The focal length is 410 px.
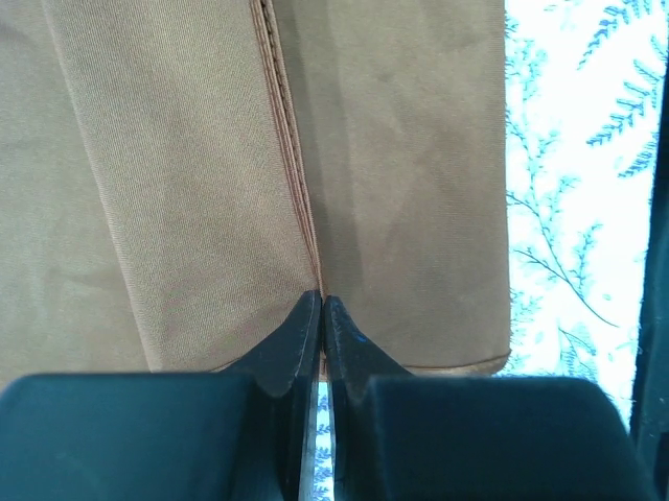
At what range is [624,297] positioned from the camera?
0.178 m

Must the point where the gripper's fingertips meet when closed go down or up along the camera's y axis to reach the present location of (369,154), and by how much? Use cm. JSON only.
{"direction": "up", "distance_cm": 5.5}

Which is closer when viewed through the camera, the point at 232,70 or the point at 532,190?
the point at 232,70

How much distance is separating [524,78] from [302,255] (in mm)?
108

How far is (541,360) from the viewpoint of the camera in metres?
0.185

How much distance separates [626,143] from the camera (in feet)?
0.529

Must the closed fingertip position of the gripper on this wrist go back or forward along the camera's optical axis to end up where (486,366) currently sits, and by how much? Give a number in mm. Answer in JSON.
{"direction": "forward", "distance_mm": 21}

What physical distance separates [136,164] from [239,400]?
133 mm

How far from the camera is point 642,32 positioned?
0.496 feet

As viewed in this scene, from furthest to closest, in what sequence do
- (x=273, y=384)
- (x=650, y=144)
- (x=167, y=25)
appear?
(x=650, y=144)
(x=167, y=25)
(x=273, y=384)

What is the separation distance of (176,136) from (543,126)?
0.139 meters

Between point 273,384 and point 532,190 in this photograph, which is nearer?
point 273,384

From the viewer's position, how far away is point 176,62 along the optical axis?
0.462 ft

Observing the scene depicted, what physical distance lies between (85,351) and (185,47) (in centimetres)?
13.2

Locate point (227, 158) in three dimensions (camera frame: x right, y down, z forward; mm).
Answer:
(-36, -35, 150)

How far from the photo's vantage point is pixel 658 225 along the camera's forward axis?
0.559 ft

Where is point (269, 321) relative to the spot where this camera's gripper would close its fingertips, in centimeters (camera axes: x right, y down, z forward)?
(-2.2, 1.0, 1.7)

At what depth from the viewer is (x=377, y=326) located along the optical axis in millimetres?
167

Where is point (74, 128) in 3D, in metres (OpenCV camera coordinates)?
(-0.094, -0.047, 0.152)

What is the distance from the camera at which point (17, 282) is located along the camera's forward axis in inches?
6.64

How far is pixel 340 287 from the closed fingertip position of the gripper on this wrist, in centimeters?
1.8

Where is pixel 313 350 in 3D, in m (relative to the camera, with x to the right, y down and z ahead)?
(-0.003, 0.024, 0.101)

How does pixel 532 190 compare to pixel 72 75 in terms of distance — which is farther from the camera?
pixel 532 190

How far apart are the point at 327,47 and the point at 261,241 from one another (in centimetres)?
7.4

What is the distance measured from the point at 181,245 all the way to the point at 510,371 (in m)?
0.154

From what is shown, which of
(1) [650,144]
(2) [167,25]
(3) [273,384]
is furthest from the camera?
(1) [650,144]

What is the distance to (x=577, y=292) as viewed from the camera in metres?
0.177
